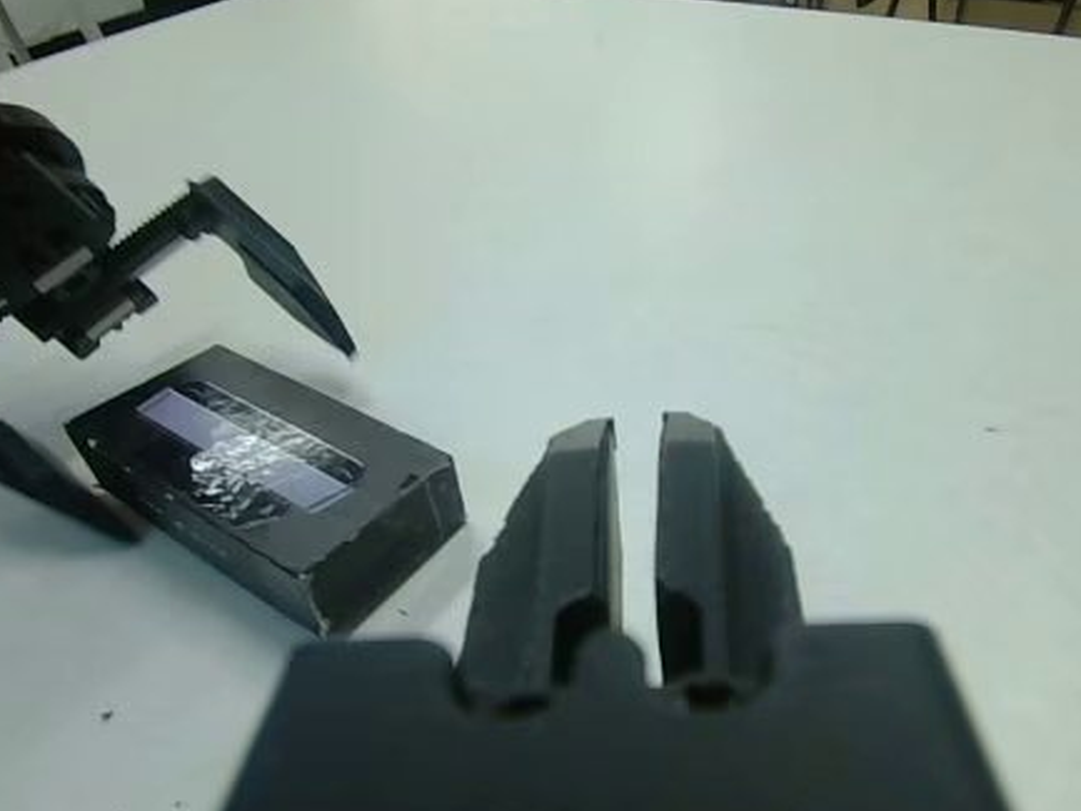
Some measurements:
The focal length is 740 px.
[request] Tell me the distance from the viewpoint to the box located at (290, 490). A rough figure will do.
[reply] 21 cm
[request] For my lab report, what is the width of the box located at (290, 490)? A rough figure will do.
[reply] 6 cm
